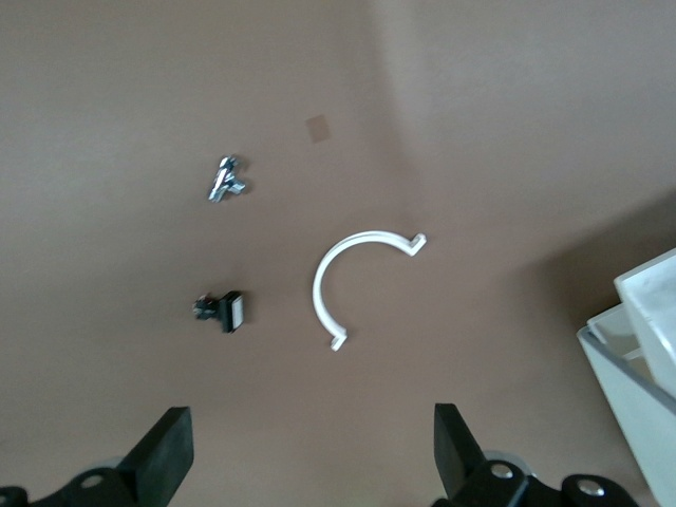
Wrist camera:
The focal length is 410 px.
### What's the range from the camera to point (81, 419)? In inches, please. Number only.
24.6

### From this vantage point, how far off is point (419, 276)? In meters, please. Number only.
0.564

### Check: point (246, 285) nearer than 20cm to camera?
No

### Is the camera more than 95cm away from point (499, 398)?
No

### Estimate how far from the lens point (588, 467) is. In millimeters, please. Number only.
659

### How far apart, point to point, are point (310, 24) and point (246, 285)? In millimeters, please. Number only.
337

